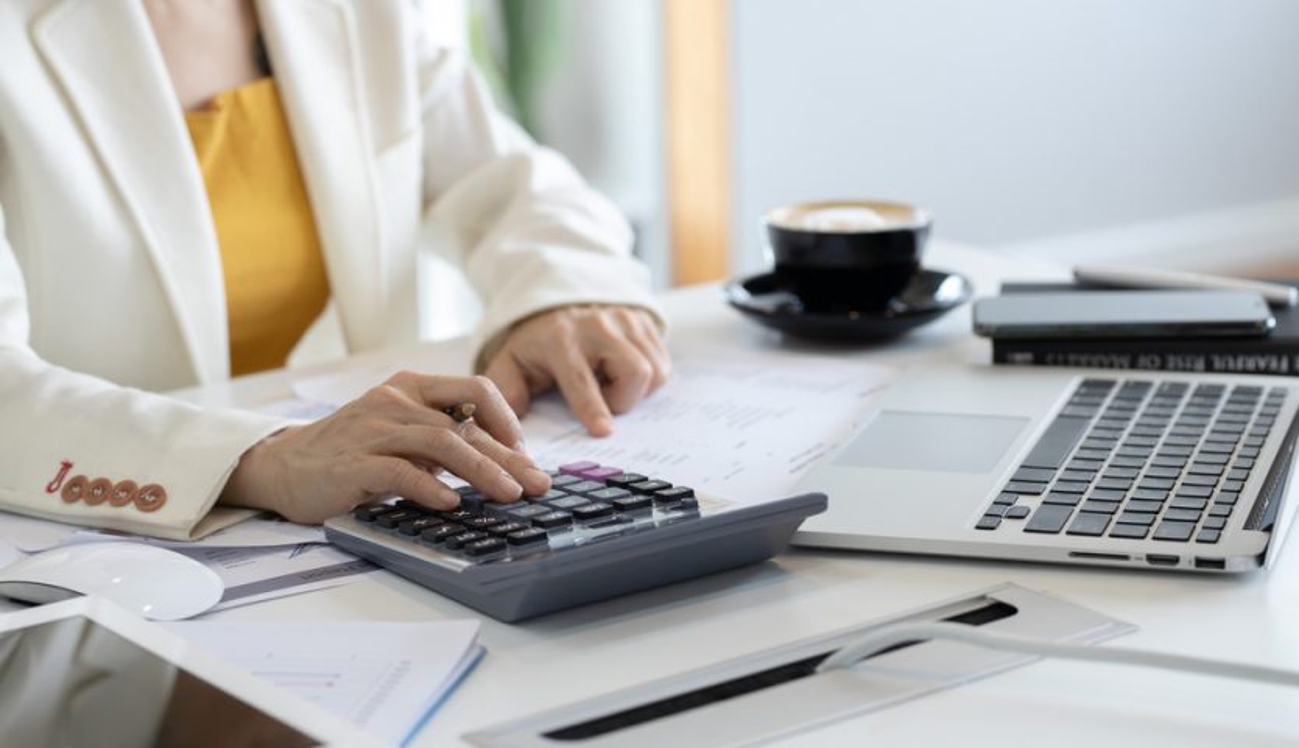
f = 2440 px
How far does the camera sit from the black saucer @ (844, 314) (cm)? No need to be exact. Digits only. 139
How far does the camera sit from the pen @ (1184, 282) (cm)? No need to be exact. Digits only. 139
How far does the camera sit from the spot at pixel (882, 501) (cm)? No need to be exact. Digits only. 109
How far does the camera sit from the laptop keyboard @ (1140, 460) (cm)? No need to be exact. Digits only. 112
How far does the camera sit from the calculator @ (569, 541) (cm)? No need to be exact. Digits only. 102
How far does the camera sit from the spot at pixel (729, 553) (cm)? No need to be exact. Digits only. 104
